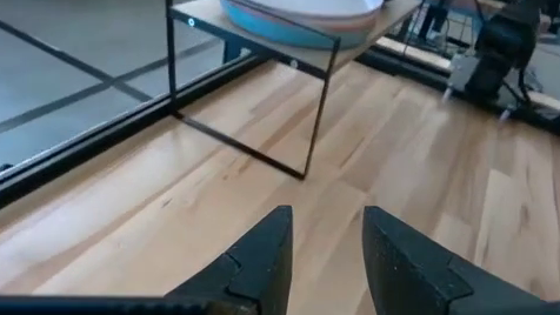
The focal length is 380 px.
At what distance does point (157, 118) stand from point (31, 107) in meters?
1.729

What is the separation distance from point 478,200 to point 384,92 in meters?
0.271

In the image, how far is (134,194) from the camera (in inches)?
15.55

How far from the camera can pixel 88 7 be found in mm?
2897

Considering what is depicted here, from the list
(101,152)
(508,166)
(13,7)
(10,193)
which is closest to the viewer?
(10,193)

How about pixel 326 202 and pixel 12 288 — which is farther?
pixel 326 202

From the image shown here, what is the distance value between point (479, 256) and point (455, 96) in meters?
0.398

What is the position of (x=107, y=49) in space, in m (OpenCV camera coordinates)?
(-1.081, -0.677, 2.438)

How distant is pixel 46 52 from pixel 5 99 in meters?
0.539

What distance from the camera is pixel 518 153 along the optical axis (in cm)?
57.9

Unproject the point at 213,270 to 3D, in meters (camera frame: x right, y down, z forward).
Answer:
(-0.012, 0.020, 0.068)

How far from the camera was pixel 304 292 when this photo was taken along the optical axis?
0.335 meters

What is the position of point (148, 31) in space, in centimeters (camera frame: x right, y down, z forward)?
(-93.2, -90.2, 275.4)

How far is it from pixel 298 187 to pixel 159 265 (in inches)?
6.86

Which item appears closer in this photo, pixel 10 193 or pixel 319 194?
pixel 10 193

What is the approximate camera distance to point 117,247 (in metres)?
0.343

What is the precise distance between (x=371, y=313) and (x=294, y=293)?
2.71 inches

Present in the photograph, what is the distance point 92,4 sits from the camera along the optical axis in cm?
294.8

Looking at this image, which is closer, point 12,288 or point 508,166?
point 12,288

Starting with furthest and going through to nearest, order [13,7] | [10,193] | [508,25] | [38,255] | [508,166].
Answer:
[13,7] > [508,25] > [508,166] > [10,193] > [38,255]

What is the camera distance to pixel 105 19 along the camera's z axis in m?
2.789

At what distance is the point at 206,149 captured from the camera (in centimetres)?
46.9

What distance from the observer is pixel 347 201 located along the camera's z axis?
0.435 metres
